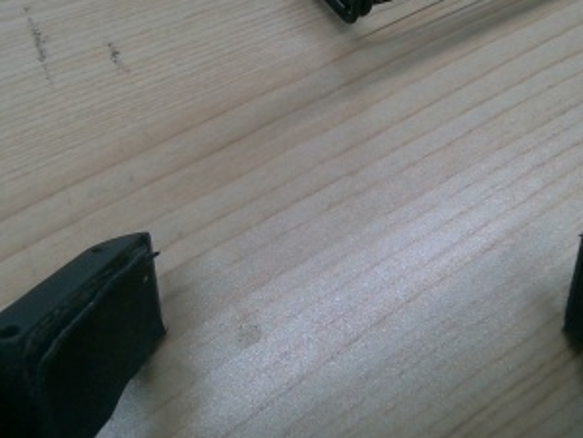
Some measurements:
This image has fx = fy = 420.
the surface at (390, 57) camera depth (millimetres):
134
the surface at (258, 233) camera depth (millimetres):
109
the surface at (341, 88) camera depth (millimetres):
129
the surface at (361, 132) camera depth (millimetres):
121
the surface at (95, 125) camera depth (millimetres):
127
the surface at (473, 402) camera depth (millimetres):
87
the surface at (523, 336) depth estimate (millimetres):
93
